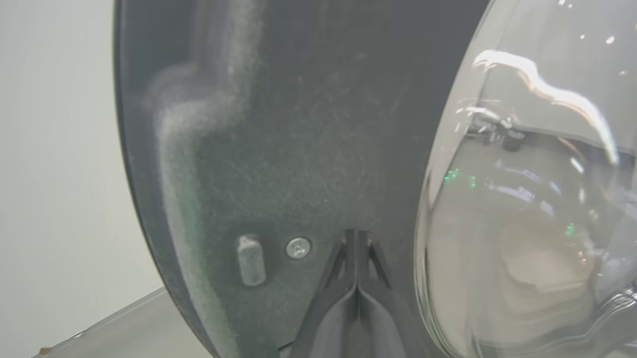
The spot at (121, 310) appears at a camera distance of twenty-five inches.
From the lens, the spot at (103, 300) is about twenty-five inches away.
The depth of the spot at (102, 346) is twenty-four inches.
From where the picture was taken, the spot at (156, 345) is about twenty-three inches away.
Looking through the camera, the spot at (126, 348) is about twenty-three inches away.
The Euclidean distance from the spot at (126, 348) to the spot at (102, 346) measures two inches.
